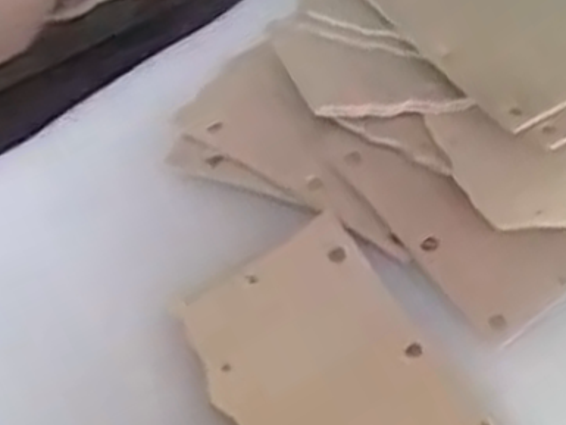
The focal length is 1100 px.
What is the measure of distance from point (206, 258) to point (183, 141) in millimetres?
43

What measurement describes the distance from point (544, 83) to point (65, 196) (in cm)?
14.4

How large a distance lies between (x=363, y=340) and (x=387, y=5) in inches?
4.58

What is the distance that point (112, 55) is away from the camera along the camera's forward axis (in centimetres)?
37.8

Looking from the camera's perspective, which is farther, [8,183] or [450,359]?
[8,183]

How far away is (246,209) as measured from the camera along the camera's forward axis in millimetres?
329

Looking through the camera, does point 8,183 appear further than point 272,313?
Yes

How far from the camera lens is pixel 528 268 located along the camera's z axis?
1.015 feet

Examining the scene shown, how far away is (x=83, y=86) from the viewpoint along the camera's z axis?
14.62 inches

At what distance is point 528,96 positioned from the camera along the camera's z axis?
1.033 ft

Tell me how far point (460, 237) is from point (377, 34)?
0.236 feet

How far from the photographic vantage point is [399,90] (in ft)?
1.095

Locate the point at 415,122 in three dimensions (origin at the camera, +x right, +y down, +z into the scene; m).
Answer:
(0.039, -0.027, 0.330)

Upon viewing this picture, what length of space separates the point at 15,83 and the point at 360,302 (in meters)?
0.147

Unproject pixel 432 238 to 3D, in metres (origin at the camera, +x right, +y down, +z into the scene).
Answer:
(0.043, 0.008, 0.316)

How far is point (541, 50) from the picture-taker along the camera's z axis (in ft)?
1.071

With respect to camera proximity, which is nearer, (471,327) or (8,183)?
(471,327)

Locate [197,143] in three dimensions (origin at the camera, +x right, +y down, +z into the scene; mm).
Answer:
(-25, -21, 343)

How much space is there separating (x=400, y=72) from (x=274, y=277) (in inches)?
2.97

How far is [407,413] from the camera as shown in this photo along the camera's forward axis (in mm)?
288

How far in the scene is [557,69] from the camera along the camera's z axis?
0.322 metres
